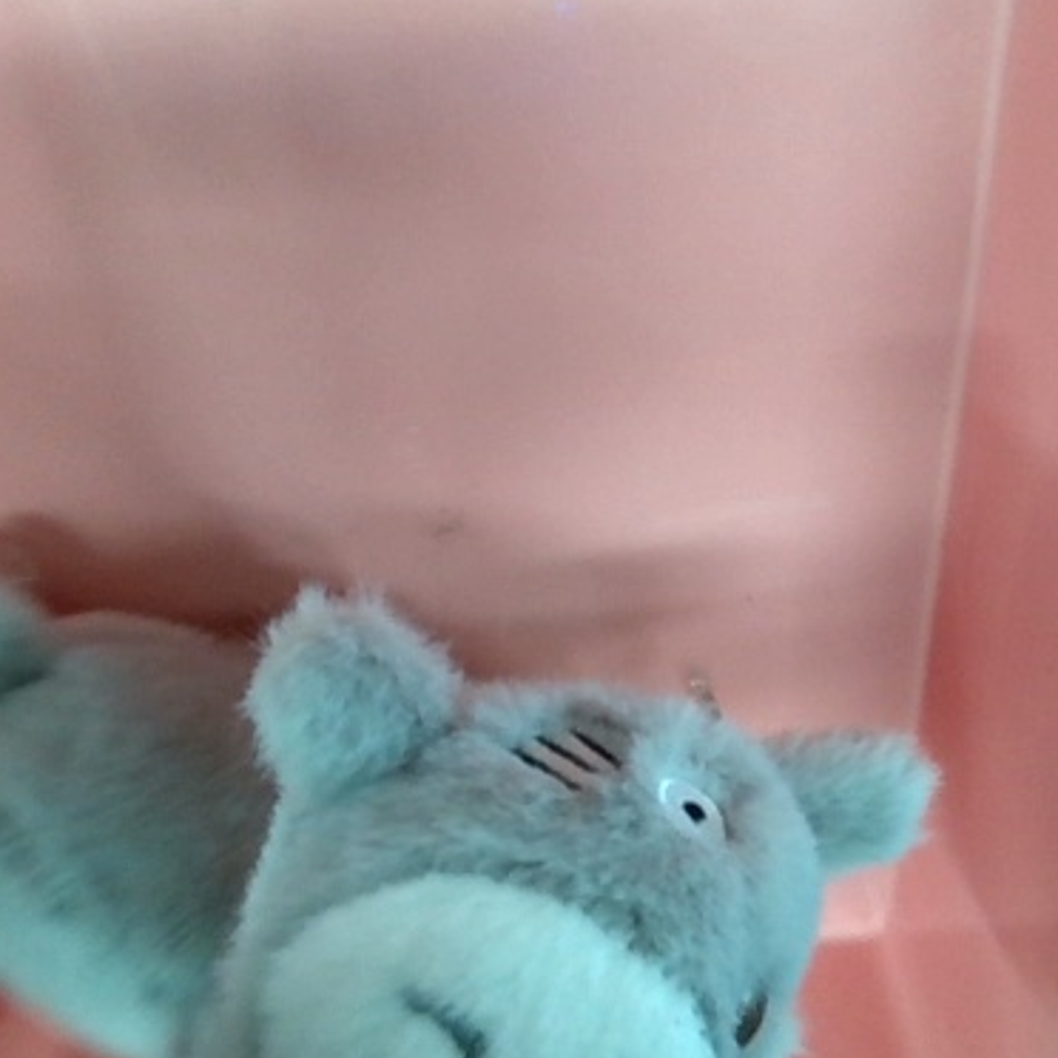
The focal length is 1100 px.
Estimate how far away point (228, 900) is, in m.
0.19
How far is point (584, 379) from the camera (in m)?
0.21
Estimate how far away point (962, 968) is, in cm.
24.2
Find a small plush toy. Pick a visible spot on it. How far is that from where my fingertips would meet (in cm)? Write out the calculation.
Where the fingertips would meet: pixel (533, 1016), depth: about 16.4 cm
Small plush toy: pixel (533, 911), depth: about 10.2 cm
Ahead = object depth - fingertip depth = 10.2 - 16.4 = -6.2 cm
Right of the fingertips: about 0.4 cm
Down from the fingertips: about -3.2 cm
Distance = sqrt(ahead^2 + right^2 + down^2) = sqrt((-6.2)^2 + 0.4^2 + (-3.2)^2) = 7.0 cm
